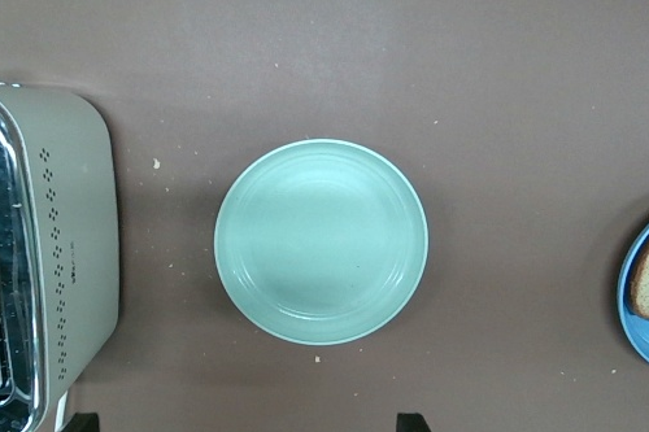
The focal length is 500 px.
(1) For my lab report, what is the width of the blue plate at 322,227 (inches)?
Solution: 7.8
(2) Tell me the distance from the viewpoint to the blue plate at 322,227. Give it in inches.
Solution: 19.0
